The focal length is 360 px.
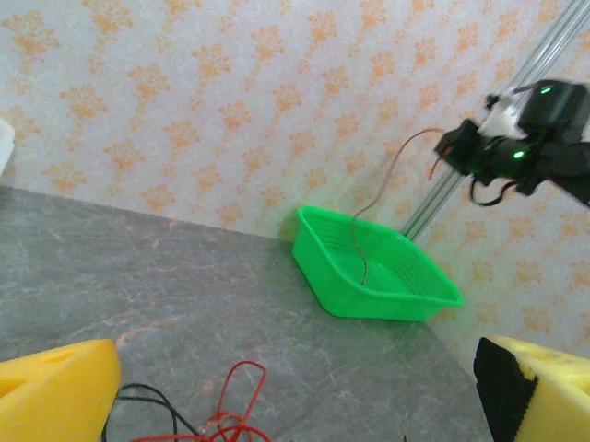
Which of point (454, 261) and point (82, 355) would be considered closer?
point (82, 355)

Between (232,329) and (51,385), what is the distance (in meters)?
0.461

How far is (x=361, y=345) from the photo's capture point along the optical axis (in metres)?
0.629

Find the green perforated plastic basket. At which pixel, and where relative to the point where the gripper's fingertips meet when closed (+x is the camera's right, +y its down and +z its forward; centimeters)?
(369,298), offset (13.0, 9.4, 51.2)

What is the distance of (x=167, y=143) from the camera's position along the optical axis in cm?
58.9

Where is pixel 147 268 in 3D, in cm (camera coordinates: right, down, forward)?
(-21.1, 6.8, 53.0)

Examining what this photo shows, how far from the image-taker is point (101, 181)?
1.913 feet

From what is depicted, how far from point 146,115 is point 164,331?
0.323 meters

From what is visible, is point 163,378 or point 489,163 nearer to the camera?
point 163,378

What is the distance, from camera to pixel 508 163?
1.537 ft

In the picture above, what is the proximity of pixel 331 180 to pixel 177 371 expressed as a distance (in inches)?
19.38

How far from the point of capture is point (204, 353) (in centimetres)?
45.6

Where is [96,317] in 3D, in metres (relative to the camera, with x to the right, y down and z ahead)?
(-0.228, 0.112, 0.423)

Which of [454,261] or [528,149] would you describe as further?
[454,261]

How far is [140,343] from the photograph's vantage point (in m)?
0.424

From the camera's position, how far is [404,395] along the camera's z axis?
575 millimetres

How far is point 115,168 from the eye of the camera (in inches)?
22.84

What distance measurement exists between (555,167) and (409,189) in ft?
1.554
